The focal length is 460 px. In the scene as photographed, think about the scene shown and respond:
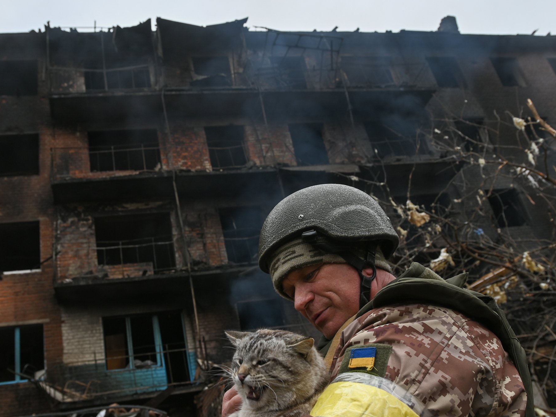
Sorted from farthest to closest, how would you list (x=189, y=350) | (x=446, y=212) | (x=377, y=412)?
1. (x=189, y=350)
2. (x=446, y=212)
3. (x=377, y=412)

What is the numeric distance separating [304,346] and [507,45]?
78.6 ft

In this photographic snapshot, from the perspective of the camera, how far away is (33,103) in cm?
1671

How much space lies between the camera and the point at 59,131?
16.4 metres

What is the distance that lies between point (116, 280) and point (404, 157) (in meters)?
10.7

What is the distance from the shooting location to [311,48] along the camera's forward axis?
17.5m

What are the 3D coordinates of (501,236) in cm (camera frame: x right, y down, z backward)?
(497, 61, -1037)

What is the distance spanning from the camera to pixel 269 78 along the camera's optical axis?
60.2ft

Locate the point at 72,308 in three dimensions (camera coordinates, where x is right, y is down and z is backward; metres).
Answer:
(-6.05, 2.93, -13.64)

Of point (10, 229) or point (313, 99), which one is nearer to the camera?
point (10, 229)

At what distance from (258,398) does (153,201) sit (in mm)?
14107

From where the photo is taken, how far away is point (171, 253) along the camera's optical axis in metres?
15.8

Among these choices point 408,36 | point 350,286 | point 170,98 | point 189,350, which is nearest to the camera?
point 350,286

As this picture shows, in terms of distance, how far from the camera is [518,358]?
6.16 ft

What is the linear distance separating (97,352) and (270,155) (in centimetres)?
865

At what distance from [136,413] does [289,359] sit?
10043 mm

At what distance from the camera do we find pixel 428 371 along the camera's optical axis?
1491mm

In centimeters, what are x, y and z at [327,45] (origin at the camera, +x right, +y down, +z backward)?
(212, -696, -1984)

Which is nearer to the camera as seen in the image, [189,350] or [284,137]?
[189,350]

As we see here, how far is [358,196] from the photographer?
104 inches

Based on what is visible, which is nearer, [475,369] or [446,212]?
[475,369]

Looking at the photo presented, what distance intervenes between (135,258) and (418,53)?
592 inches

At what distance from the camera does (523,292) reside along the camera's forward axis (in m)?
10.2
